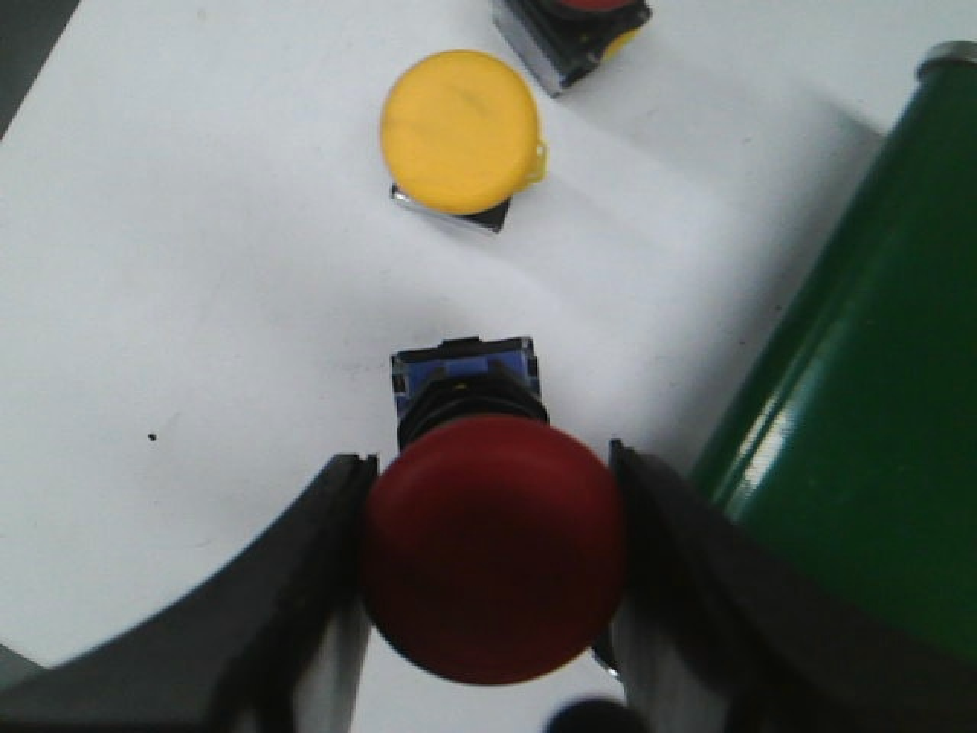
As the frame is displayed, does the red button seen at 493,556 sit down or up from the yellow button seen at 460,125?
Down.
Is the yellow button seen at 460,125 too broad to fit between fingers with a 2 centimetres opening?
Yes.
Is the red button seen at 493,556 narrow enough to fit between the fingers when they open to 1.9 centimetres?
No.
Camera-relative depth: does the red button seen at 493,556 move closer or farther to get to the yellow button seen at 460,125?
Farther.
